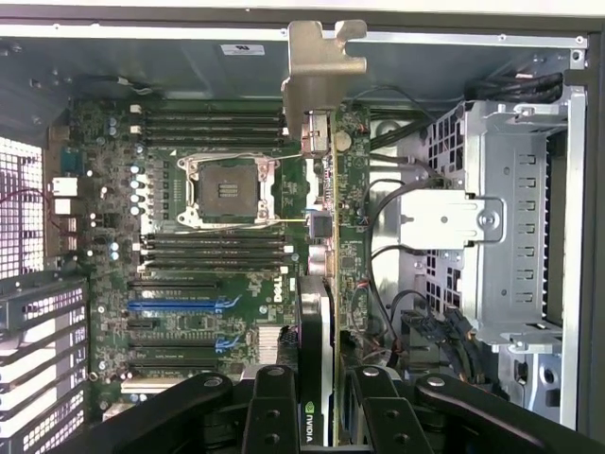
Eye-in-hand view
Which one's further back, the gpu at x=315, y=359 or point x=404, y=42?
(1) point x=404, y=42 (2) the gpu at x=315, y=359
(1) point x=404, y=42
Determine whether the white sticker at x=243, y=49 or the motherboard at x=188, y=275 is closer to the camera.
(1) the white sticker (2) the motherboard
(1) the white sticker
Tell me which of point x=481, y=408 and point x=41, y=261 sits nearer to the lens.
(1) point x=481, y=408 (2) point x=41, y=261
(1) point x=481, y=408
Distance of point x=561, y=358 from the lens?
(1) 140 mm (2) 486 mm (3) 261 mm (4) 75 mm
(3) 261 mm
which of point x=77, y=413 and point x=43, y=62 does the camera see from farther away
(1) point x=77, y=413 (2) point x=43, y=62
(1) point x=77, y=413
